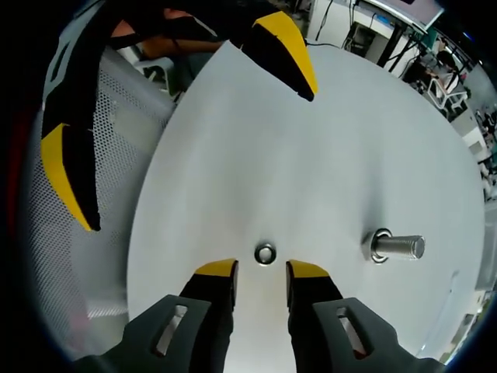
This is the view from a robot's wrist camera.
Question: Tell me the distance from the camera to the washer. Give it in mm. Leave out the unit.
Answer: 135

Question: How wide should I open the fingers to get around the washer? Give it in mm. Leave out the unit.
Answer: 19

